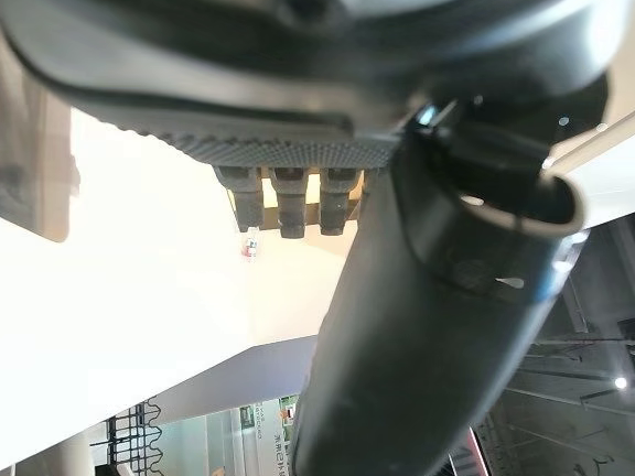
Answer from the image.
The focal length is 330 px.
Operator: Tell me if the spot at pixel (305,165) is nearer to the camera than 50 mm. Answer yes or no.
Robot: no
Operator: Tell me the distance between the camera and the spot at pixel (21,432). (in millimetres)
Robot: 134 mm
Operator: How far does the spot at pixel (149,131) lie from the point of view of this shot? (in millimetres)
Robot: 63 mm
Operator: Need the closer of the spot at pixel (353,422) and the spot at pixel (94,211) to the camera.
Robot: the spot at pixel (353,422)
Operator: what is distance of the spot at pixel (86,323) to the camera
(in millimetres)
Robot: 193 mm
